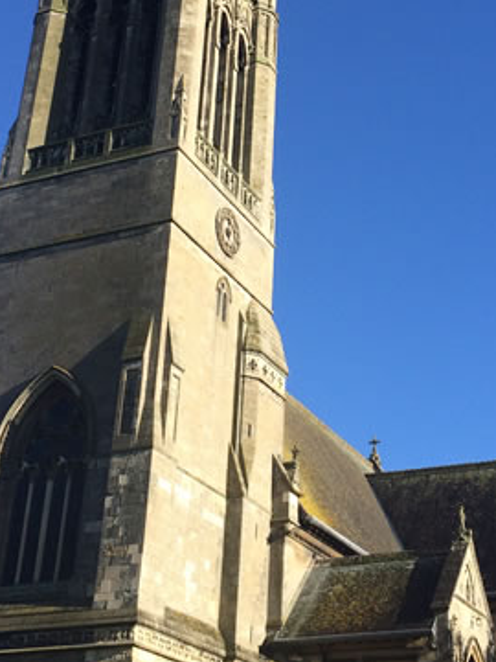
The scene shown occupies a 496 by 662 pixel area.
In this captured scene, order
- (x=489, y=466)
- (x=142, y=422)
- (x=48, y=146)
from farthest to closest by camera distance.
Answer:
1. (x=489, y=466)
2. (x=48, y=146)
3. (x=142, y=422)

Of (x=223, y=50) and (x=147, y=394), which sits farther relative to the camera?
(x=223, y=50)

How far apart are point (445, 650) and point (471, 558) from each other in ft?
11.7

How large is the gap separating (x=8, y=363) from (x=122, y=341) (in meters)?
3.26

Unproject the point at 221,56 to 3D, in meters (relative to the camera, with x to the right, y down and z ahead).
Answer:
(-0.81, -8.19, 34.96)

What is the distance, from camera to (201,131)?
1259 inches

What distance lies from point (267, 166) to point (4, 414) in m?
11.5

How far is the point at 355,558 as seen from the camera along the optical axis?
3254 cm

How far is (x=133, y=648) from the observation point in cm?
2489

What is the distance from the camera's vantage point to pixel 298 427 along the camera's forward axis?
40537mm

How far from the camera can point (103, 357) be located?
28634mm

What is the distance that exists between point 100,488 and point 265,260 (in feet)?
33.4

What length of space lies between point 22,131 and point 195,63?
17.2 feet

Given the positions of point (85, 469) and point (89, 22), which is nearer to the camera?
point (85, 469)

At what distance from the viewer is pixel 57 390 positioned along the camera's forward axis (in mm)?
29103

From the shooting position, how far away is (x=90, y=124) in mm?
32781

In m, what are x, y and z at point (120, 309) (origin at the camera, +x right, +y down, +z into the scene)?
(-3.07, -0.53, 28.92)

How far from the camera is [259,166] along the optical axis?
116 feet

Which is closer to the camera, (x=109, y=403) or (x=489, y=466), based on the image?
(x=109, y=403)

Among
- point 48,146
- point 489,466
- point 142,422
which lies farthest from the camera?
point 489,466

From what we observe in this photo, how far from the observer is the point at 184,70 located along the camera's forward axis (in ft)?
102

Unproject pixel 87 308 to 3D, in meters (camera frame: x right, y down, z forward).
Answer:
(-3.93, -0.59, 29.40)

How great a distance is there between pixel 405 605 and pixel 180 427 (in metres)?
7.02
